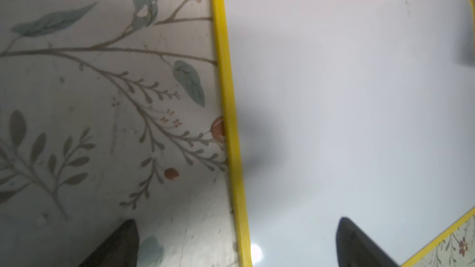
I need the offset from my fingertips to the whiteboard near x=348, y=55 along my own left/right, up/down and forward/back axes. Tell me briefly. Move 78 mm right, 42 mm up and 92 mm forward.
